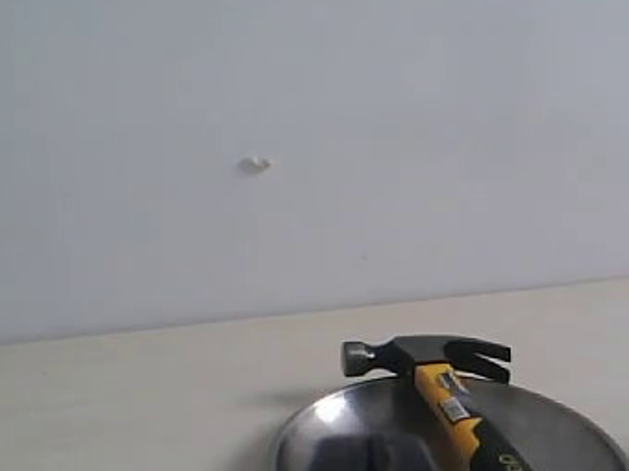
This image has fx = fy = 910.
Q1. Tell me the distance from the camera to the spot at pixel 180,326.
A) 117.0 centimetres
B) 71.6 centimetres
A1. B) 71.6 centimetres

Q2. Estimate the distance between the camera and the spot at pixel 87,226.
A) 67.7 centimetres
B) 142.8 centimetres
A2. A) 67.7 centimetres

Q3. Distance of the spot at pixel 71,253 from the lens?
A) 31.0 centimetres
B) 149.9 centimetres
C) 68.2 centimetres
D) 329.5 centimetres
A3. C) 68.2 centimetres

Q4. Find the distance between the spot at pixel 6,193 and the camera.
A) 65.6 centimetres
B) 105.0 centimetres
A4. A) 65.6 centimetres

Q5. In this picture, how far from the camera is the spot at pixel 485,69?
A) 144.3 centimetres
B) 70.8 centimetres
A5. B) 70.8 centimetres

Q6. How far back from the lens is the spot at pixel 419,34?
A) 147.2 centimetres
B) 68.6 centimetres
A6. B) 68.6 centimetres

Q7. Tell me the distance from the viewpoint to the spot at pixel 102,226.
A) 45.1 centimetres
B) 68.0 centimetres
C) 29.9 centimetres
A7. B) 68.0 centimetres

